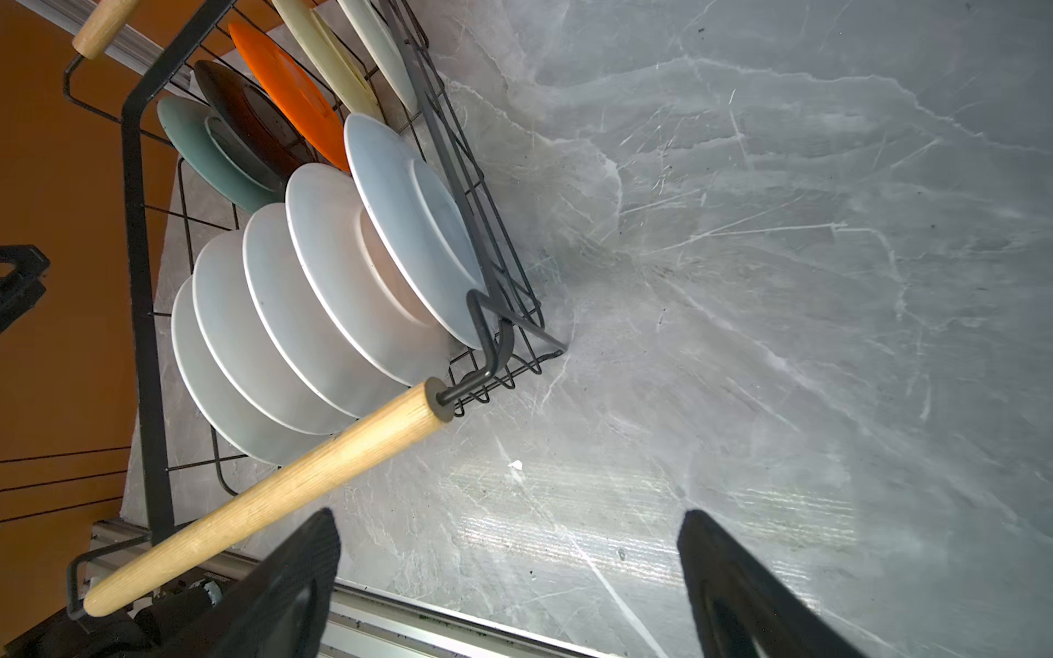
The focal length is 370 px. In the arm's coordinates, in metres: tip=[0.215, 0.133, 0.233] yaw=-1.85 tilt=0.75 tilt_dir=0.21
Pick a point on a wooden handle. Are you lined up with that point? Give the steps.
Wooden handle: at (411, 417)
Where the gripper would land, going straight down: (623, 434)
Offset right in the picture ≈ -0.065 m
Offset up in the picture ≈ 0.023 m
Picture right, in the arm's axes = (cos(yaw), sin(yaw)) = (cos(-1.85), sin(-1.85)) = (-0.276, -0.961)
Picture up, in the arm's axes = (-sin(yaw), cos(yaw)) = (0.961, -0.276)
Move = offset right × picture right + offset up × picture up = -0.065 × (-0.276, -0.961) + 0.023 × (0.961, -0.276) = (0.040, 0.056) m
New position = tip + move = (0.215, 0.133) + (0.040, 0.056) = (0.255, 0.189) m
Length of the move = √(0.040² + 0.056²) = 0.069 m
Lined up (within 0.02 m)? 0.069 ≥ 0.02, so no
